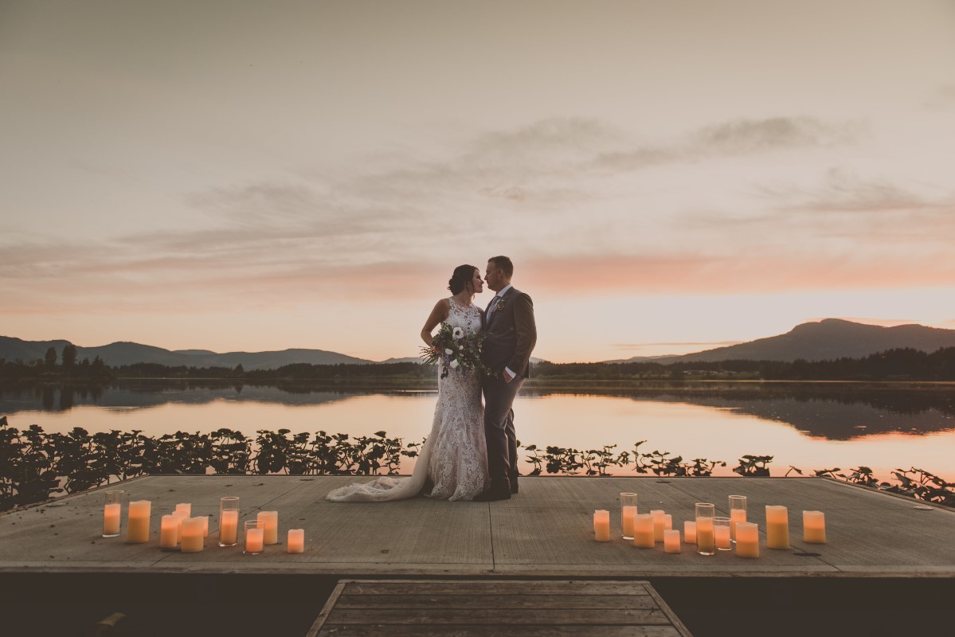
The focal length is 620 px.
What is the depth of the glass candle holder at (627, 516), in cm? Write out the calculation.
Endpoints: (628, 492), (629, 540)
Real span ≈ 33.0 cm
Apparent span = √((629 - 628)² + (540 - 492)²) = 48 px
Distance from the camera = focal length × real span / apparent span = 620 × 33.0 / 48 = 426.2 cm
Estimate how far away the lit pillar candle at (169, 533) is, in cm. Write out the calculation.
Endpoints: (170, 514), (168, 549)
Real span ≈ 22.8 cm
Apparent span = √((170 - 168)² + (549 - 514)²) = 35 px
Distance from the camera = focal length × real span / apparent span = 620 × 22.8 / 35 = 403.9 cm
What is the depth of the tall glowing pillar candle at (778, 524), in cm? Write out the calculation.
Endpoints: (776, 505), (778, 549)
Real span ≈ 28.8 cm
Apparent span = √((778 - 776)² + (549 - 505)²) = 44 px
Distance from the camera = focal length × real span / apparent span = 620 × 28.8 / 44 = 405.8 cm
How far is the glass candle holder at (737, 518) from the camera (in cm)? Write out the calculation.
Endpoints: (733, 494), (733, 541)
Real span ≈ 30.9 cm
Apparent span = 541 - 494 = 47 px
Distance from the camera = focal length × real span / apparent span = 620 × 30.9 / 47 = 407.6 cm
